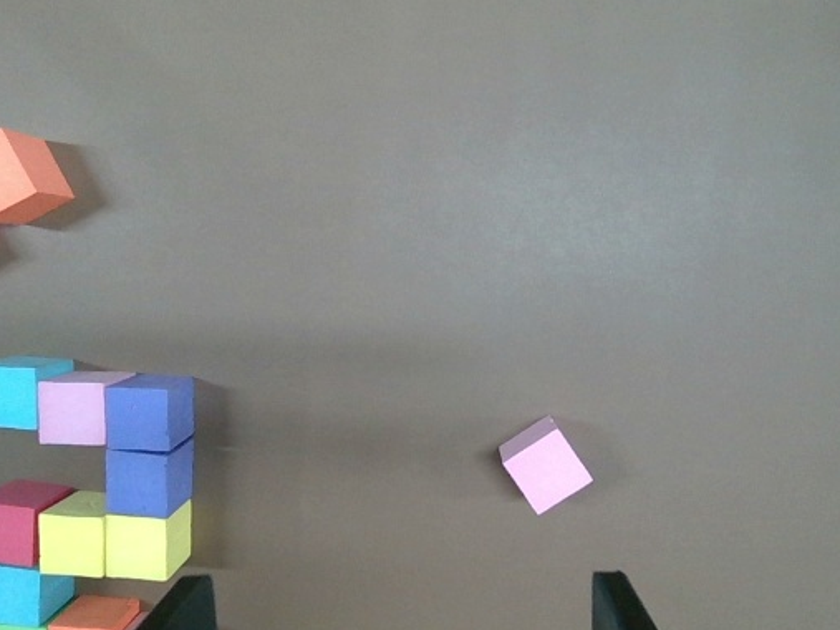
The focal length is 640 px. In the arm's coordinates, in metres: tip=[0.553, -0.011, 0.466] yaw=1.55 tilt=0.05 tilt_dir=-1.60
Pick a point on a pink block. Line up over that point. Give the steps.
Pink block: pixel (540, 461)
Where the gripper would land: (455, 353)
Error right in the image ≈ 0.078 m
Error up in the image ≈ -0.091 m
Image right, in the arm's axes = (cos(yaw), sin(yaw)) = (cos(1.55), sin(1.55)) = (0.021, 1.000)
Image up, in the arm's axes = (-sin(yaw), cos(yaw)) = (-1.000, 0.021)
Move = error right × image right + error up × image up = 0.078 × (0.021, 1.000) + (-0.091) × (-1.000, 0.021) = (0.093, 0.076) m
New position = tip + move = (0.553, -0.011) + (0.093, 0.076) = (0.646, 0.065) m
Distance to move = √(0.093² + 0.076²) = 0.120 m
Lined up already (within 0.02 m)? 0.120 ≥ 0.02, so no
